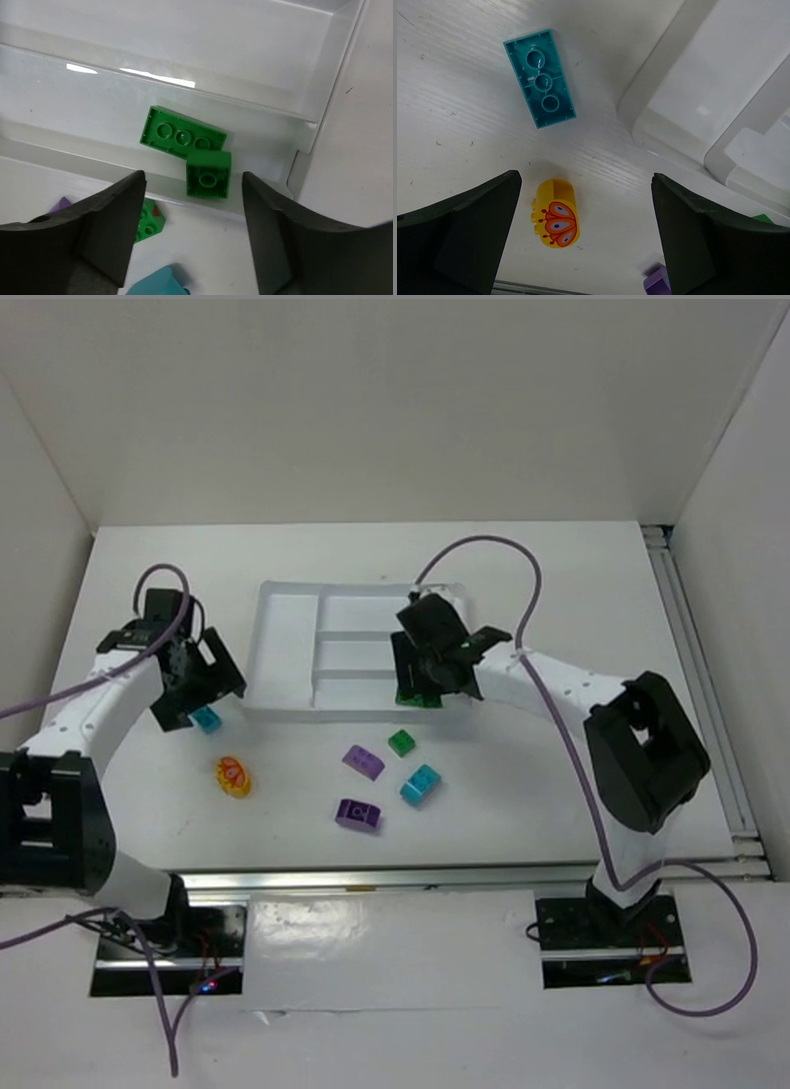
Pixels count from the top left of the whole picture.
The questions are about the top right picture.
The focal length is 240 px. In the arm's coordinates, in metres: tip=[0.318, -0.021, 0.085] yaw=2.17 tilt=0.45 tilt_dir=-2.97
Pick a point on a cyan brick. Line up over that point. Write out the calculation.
Cyan brick: pixel (539, 78)
Spot straight below the gripper: (570, 131)
Offset right in the image ≈ -0.022 m
Offset up in the image ≈ 0.050 m
Image right, in the arm's axes = (cos(yaw), sin(yaw)) = (cos(2.17), sin(2.17)) = (-0.564, 0.826)
Image up, in the arm's axes = (-sin(yaw), cos(yaw)) = (-0.826, -0.564)
Move = offset right × image right + offset up × image up = -0.022 × (-0.564, 0.826) + 0.050 × (-0.826, -0.564) = (-0.029, -0.046) m
Target = tip + move = (0.318, -0.021) + (-0.029, -0.046) = (0.289, -0.067) m
Distance to move = √((-0.029)² + (-0.046)²) = 0.054 m
Lined up before the move (within 0.02 m)? 0.054 ≥ 0.02, so no
